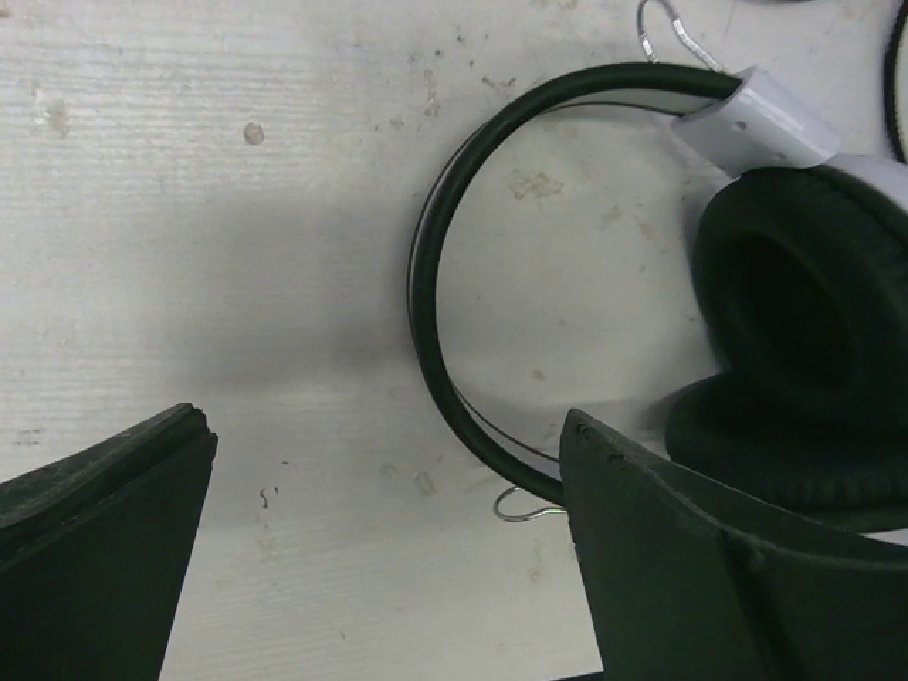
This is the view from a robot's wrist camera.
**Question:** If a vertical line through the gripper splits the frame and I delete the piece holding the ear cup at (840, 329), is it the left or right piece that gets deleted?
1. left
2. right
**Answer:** 2

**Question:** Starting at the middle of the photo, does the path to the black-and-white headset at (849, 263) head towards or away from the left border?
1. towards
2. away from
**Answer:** 2

